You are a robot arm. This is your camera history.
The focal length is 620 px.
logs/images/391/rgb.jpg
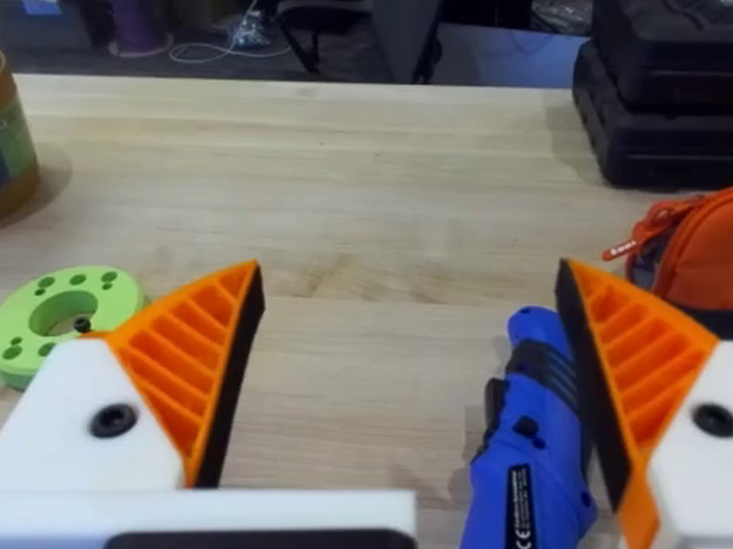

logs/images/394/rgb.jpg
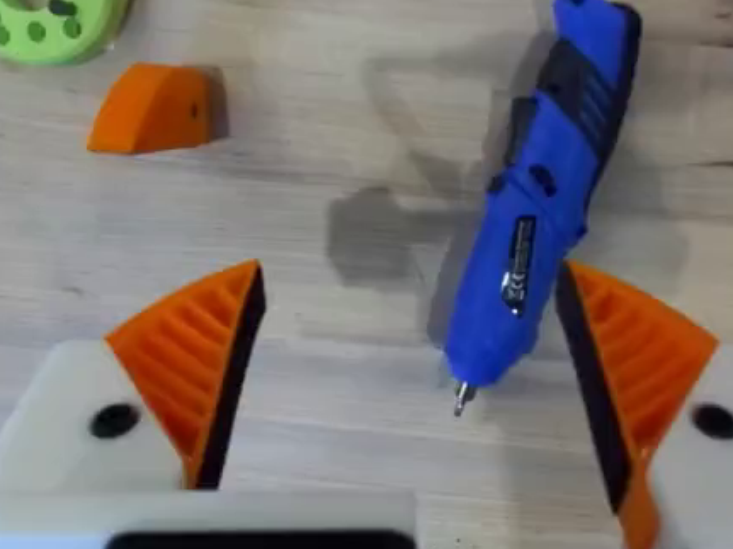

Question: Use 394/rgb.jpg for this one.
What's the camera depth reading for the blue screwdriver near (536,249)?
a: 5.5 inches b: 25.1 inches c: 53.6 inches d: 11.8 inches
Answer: d

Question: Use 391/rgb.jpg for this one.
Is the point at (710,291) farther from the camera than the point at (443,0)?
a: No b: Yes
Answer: a

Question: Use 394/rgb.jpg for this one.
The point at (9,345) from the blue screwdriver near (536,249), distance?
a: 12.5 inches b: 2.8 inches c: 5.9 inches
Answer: a

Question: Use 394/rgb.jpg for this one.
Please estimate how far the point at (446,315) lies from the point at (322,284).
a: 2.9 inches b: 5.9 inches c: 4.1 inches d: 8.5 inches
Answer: a

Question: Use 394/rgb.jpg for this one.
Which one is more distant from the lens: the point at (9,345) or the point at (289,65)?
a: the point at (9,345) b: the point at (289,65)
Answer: a

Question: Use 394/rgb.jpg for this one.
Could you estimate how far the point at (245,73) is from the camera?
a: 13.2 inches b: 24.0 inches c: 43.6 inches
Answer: a

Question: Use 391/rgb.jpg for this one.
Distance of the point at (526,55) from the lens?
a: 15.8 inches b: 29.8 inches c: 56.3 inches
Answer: c

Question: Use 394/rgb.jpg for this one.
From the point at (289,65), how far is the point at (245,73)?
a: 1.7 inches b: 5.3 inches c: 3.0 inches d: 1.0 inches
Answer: d

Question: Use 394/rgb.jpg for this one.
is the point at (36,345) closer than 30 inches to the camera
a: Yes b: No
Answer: a

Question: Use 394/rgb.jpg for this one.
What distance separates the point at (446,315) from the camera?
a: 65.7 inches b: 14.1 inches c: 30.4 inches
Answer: b

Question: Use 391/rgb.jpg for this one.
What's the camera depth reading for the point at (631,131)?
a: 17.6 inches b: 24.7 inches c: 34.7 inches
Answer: a

